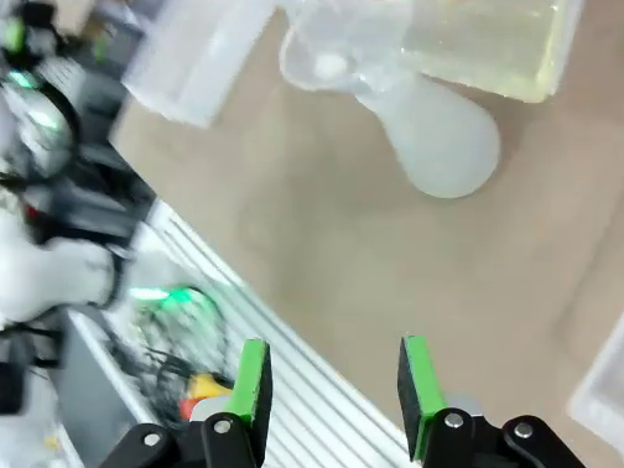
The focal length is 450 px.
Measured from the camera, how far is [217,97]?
0.664 metres

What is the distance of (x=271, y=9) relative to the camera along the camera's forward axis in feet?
2.107

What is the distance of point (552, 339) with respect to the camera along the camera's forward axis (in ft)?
1.150

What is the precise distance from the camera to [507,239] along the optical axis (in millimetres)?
393

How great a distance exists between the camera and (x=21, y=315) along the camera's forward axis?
608 mm

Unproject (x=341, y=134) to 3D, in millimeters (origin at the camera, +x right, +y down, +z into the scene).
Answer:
(35, -120, 530)

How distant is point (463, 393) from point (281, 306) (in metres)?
0.242

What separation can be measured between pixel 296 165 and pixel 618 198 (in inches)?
14.79

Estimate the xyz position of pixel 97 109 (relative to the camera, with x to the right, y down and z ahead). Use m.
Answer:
(-1.125, -0.658, 2.101)

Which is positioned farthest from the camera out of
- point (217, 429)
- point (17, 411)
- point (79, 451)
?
point (17, 411)

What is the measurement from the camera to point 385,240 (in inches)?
18.52

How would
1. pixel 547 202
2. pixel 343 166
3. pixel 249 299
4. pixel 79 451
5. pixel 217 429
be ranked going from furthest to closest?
pixel 79 451 → pixel 249 299 → pixel 343 166 → pixel 547 202 → pixel 217 429

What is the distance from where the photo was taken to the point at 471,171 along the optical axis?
0.396 meters

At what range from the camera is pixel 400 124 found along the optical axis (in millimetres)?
334

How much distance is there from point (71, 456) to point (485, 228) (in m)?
1.184

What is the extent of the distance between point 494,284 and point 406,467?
0.309 m

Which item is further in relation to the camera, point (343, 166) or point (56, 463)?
point (56, 463)

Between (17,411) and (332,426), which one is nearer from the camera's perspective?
(332,426)

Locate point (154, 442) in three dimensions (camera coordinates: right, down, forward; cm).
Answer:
(-3.7, 4.9, 9.3)

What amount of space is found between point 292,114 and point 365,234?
0.205 metres

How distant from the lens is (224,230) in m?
0.621

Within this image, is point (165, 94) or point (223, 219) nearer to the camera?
point (223, 219)

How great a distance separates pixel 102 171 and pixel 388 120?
7.323 feet
